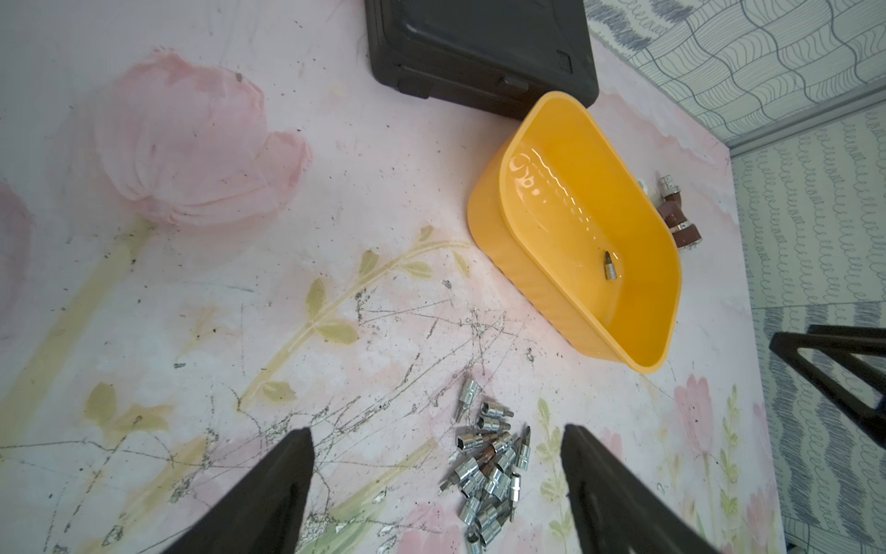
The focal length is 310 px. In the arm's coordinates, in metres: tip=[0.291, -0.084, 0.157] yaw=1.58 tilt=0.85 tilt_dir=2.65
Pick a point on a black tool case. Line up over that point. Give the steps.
Black tool case: pixel (484, 54)
Where the gripper would land: (341, 396)
Error right in the image ~ 0.079 m
Error up in the image ~ 0.242 m
Image right, in the arm's axes = (cos(yaw), sin(yaw)) = (cos(1.58), sin(1.58)) = (-0.009, 1.000)
Image up, in the arm's axes = (-sin(yaw), cos(yaw)) = (-1.000, -0.009)
Move = error right * image right + error up * image up = 0.079 * (-0.009, 1.000) + 0.242 * (-1.000, -0.009) = (-0.243, 0.077) m
Target = tip + move = (0.291, -0.084) + (-0.243, 0.077) = (0.048, -0.007) m
Length of the move = sqrt((-0.243)**2 + 0.077**2) = 0.255 m
Lined up to begin with (within 0.02 m)? 0.255 >= 0.02, so no
